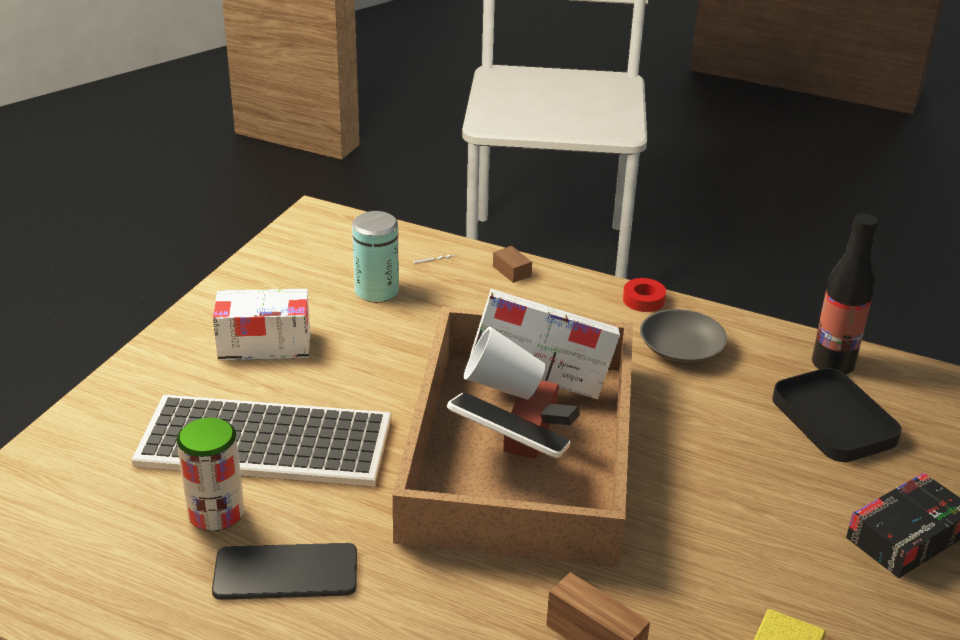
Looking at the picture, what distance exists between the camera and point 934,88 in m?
4.38

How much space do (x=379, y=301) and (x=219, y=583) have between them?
0.58m

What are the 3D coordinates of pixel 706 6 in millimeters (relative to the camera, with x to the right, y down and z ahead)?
(772, -1069, 4303)

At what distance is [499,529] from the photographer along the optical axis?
1.42 meters

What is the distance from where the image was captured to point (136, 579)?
140.0cm

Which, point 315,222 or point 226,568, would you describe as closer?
point 226,568

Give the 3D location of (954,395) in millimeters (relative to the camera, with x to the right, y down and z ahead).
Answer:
(642, 102, 1709)

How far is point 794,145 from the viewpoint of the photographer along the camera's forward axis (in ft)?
13.10

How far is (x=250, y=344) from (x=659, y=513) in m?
0.60

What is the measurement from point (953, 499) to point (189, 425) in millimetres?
890

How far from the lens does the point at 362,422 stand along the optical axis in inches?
63.22

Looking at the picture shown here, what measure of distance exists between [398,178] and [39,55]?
1309 millimetres

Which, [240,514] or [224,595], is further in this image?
[240,514]

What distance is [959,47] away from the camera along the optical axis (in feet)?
15.38

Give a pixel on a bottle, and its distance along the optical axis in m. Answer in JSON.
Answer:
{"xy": [847, 301], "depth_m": 1.673}

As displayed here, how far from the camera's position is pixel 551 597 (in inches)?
52.36

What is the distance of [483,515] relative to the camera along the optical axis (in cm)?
141.2
